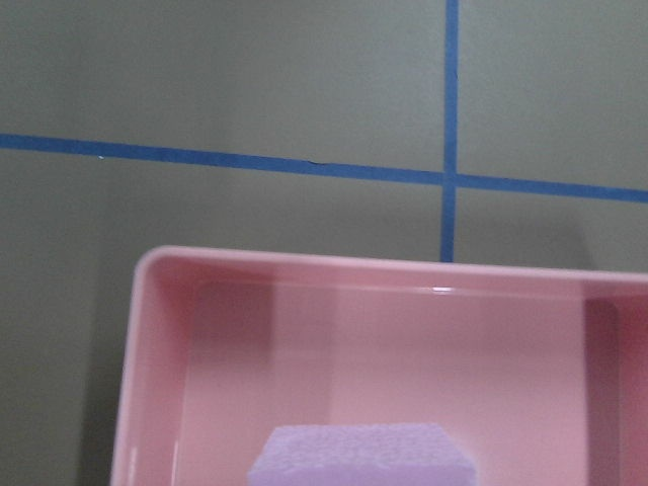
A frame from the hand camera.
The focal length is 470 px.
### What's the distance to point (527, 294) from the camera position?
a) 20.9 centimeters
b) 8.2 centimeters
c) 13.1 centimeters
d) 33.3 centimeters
d

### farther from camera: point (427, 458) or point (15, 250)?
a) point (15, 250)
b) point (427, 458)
a

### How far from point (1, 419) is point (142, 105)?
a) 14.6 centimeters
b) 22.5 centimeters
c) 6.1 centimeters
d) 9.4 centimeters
b

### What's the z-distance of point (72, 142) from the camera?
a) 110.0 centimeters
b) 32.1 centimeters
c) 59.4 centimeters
b

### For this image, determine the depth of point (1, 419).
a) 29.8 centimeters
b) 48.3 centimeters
a

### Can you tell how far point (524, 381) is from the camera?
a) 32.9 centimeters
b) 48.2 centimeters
a

